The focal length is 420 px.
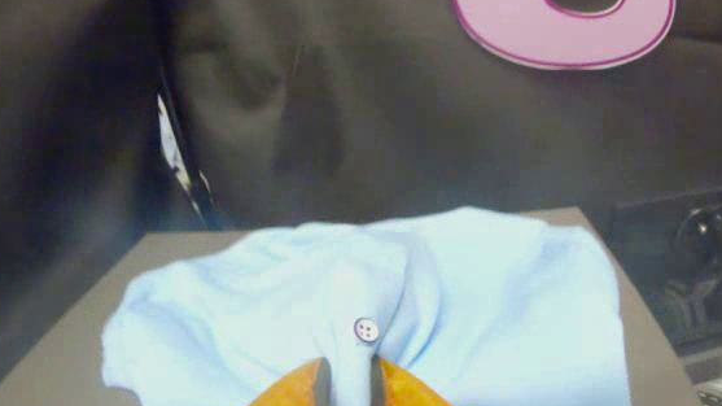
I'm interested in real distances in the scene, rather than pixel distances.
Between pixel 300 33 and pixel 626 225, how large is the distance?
1.268ft

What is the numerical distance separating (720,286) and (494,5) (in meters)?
0.417

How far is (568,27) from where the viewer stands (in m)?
0.385

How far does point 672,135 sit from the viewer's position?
42.6 centimetres

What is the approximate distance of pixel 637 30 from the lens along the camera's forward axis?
14.39 inches

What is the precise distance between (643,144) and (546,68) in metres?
0.172

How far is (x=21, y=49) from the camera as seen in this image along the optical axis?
222mm

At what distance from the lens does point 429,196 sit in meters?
0.529

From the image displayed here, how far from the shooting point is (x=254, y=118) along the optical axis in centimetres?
45.3

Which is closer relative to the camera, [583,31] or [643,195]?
[583,31]

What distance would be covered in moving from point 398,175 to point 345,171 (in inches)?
2.57

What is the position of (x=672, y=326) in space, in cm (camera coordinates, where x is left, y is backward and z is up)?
(-33.6, -35.1, -15.5)

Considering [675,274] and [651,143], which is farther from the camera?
[651,143]

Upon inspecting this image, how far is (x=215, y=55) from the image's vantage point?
41.0 centimetres

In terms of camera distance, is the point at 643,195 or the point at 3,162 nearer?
the point at 3,162

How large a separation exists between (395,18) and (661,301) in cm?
43.9

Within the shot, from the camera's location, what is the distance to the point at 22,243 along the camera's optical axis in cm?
26.9

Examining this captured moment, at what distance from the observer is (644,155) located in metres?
0.448

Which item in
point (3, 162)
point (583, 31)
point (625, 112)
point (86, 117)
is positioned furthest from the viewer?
point (625, 112)

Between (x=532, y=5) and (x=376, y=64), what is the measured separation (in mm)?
189

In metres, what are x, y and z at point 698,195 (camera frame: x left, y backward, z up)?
(-0.287, -0.279, 0.006)

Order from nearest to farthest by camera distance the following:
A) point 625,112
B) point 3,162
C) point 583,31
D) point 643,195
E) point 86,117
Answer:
point 3,162 < point 86,117 < point 583,31 < point 625,112 < point 643,195

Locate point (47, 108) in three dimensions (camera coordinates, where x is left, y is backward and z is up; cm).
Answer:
(25.1, -26.4, 8.6)
